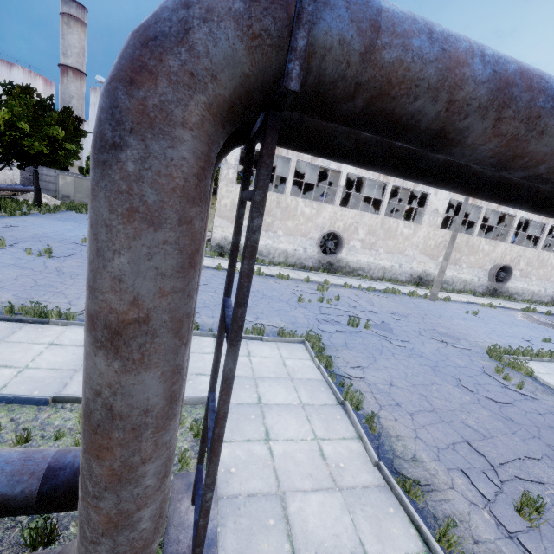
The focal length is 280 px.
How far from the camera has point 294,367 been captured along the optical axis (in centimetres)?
801

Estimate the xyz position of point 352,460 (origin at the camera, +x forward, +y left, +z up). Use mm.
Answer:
(5230, -1430, -3473)

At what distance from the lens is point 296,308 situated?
512 inches

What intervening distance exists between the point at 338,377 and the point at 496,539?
415 cm

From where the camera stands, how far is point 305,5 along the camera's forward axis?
113cm

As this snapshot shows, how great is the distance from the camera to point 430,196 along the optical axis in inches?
914

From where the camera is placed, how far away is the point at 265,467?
15.5 feet

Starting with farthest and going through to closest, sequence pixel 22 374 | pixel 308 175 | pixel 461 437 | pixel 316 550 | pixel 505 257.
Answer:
pixel 308 175, pixel 505 257, pixel 461 437, pixel 22 374, pixel 316 550

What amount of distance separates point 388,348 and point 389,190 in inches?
628

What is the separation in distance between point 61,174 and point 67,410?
3880cm

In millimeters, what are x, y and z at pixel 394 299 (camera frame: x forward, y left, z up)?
(18781, -7953, -1497)

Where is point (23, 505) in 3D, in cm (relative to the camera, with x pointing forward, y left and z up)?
(270, 246, -223)

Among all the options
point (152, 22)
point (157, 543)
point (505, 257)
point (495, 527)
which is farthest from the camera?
point (505, 257)

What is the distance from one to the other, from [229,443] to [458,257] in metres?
27.4

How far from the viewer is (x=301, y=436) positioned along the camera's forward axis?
556 centimetres

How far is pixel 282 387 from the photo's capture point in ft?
23.0

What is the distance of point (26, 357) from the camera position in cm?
624

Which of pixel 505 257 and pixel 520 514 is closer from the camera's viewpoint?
pixel 520 514

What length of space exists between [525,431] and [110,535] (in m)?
9.58

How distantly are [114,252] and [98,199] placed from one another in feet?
0.84

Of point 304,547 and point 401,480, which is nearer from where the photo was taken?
point 304,547

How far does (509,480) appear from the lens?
5504mm

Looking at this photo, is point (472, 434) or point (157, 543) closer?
point (157, 543)
